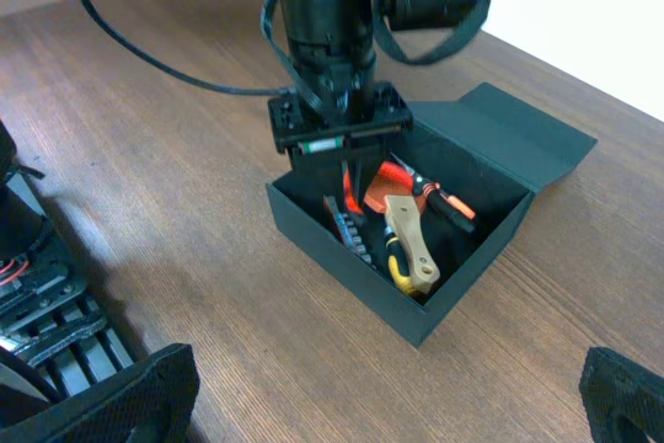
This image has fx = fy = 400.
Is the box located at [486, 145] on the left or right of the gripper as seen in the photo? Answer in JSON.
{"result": "right"}

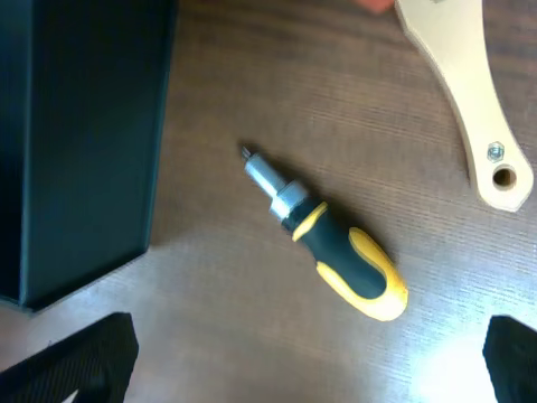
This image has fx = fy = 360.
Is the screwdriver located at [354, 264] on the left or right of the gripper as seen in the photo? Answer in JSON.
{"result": "right"}

